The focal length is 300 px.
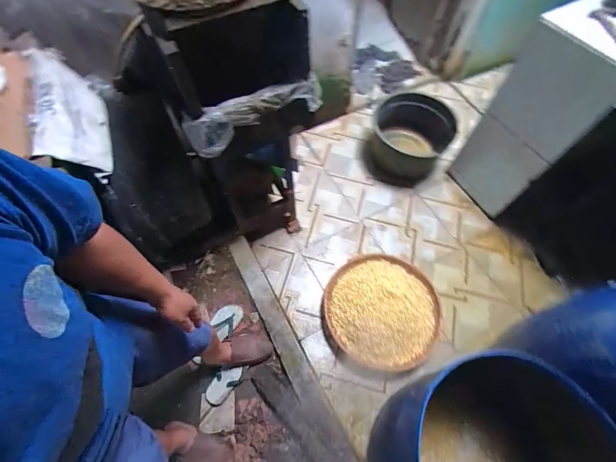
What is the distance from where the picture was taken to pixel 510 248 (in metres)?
1.607

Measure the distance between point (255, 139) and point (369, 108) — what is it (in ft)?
4.377

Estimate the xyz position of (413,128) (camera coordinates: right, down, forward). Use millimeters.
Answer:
(685, -660, 1923)

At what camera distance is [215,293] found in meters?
1.361

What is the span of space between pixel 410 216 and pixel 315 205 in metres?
0.541

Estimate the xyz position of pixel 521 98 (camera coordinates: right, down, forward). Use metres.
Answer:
(0.945, -0.587, 1.316)

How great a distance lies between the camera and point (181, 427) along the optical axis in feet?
3.446

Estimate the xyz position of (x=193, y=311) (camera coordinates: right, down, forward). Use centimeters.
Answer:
(-24.3, 17.0, 63.1)

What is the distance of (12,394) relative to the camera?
19.7 centimetres

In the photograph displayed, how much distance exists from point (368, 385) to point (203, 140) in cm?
117.1

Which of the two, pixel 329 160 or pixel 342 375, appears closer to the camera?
pixel 342 375

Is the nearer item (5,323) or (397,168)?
(5,323)

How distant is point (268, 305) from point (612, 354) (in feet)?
3.628

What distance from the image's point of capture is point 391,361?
129.9cm

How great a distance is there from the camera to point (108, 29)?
1068 mm

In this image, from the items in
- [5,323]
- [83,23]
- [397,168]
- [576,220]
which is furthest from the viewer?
[397,168]

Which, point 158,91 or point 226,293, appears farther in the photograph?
point 226,293

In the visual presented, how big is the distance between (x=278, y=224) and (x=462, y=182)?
107.1 centimetres

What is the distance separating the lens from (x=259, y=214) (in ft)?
4.976

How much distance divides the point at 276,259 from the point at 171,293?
102.0cm

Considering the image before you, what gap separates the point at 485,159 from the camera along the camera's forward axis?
1572 mm

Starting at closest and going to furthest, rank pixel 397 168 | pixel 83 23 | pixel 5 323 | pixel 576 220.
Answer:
1. pixel 5 323
2. pixel 83 23
3. pixel 576 220
4. pixel 397 168

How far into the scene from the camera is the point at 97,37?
3.591 ft
